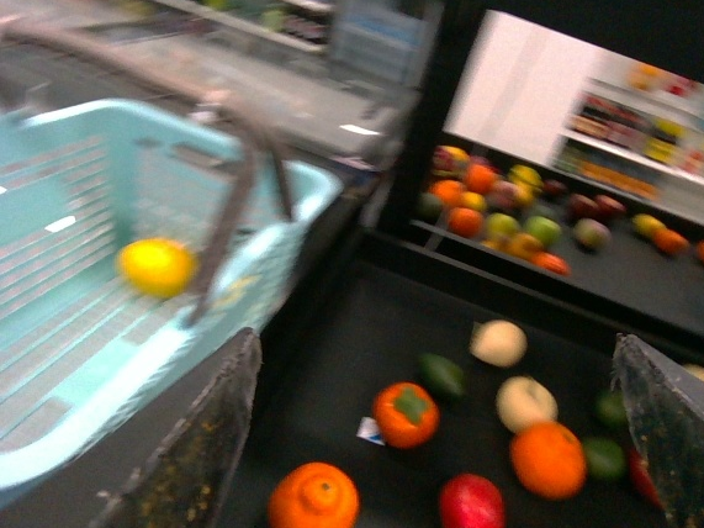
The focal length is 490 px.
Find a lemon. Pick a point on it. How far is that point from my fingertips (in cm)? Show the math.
Where the fingertips would meet: pixel (436, 347), depth ~ 10.2 cm
Lemon: pixel (155, 265), depth ~ 53.3 cm
Ahead = object depth - fingertip depth = 53.3 - 10.2 = 43.1 cm
Right of the fingertips ~ -26.8 cm
Down from the fingertips ~ 0.2 cm
Distance = sqrt(ahead**2 + right**2 + down**2) = sqrt(43.1**2 + (-26.8)**2 + 0.2**2) = 50.8 cm
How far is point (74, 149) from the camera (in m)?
0.498
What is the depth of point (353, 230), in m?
0.977
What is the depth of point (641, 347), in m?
0.096
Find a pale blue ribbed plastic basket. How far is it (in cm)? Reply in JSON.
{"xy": [74, 362], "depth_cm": 47.4}
